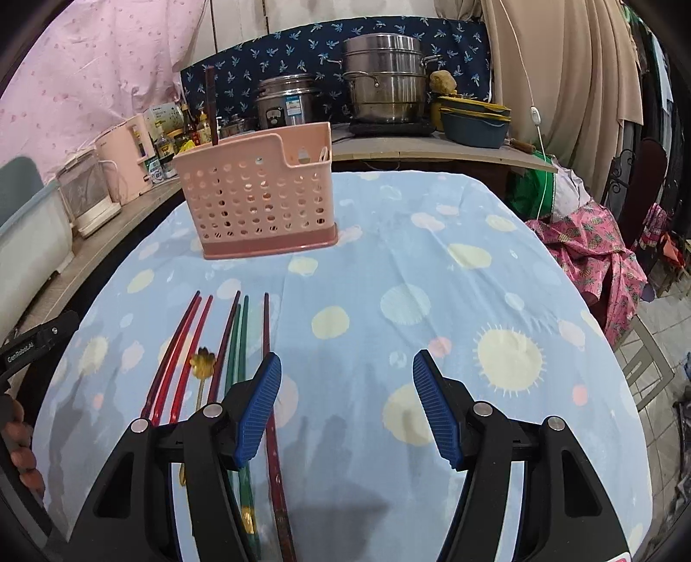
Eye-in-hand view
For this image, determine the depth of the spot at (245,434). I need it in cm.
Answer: 6.9
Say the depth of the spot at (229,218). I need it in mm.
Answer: 290
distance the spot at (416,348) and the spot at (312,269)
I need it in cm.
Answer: 14.1
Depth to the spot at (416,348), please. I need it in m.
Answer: 0.203
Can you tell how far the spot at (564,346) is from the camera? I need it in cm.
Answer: 18.3
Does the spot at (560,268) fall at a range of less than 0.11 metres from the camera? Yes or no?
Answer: No
